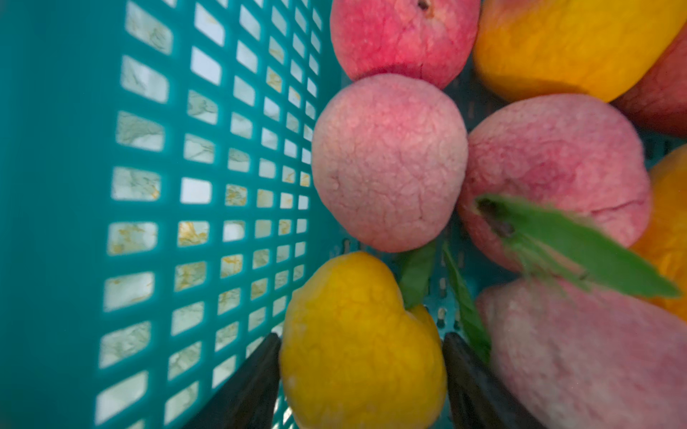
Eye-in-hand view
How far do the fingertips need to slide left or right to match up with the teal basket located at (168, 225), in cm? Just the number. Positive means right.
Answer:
-4.6
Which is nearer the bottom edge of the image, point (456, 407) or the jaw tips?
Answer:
point (456, 407)
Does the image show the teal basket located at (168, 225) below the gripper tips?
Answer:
no
